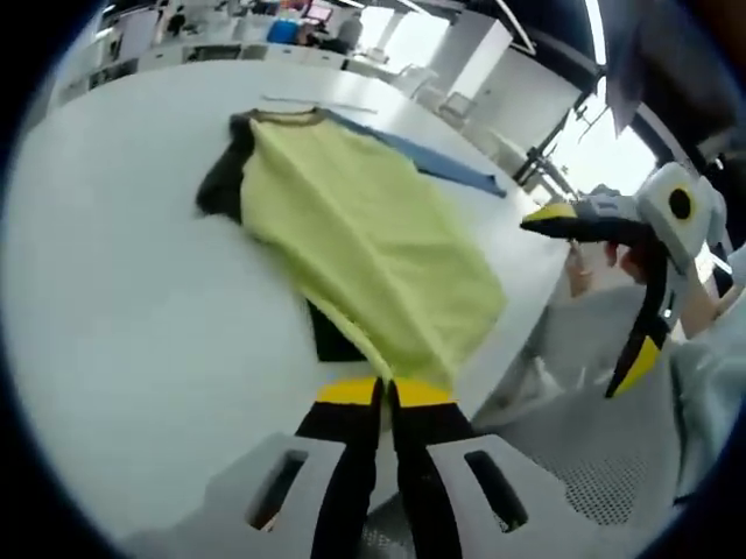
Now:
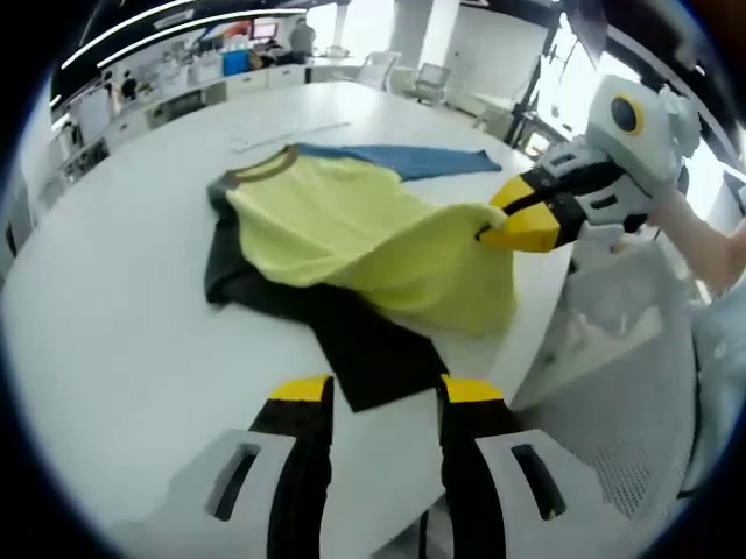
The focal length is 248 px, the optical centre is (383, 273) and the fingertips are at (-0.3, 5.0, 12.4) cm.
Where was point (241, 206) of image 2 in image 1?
[261, 137]
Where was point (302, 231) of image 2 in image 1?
[309, 174]
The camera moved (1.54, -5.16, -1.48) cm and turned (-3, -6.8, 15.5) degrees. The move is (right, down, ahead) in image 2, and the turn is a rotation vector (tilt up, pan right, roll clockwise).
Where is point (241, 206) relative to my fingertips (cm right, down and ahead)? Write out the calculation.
Same point in image 1: (261, 137)
Lens distortion: too large to triangulate
Estimated depth ≈ 24.2 cm
Right of the camera ≈ -16.1 cm
Down from the camera ≈ -7.6 cm
Offset = (right, down, depth) − fingertips = (-16.1, -7.6, 24.2) − (-0.3, 5.0, 12.4) = (-15.8, -12.6, 11.8) cm
Between the fingers? no
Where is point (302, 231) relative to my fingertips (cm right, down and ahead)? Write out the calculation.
Same point in image 1: (309, 174)
Lens distortion: too large to triangulate
Estimated depth ≈ 26.8 cm
Right of the camera ≈ -9.1 cm
Down from the camera ≈ -4.8 cm
Offset = (right, down, depth) − fingertips = (-9.1, -4.8, 26.8) − (-0.3, 5.0, 12.4) = (-8.8, -9.8, 14.4) cm
Between the fingers? no
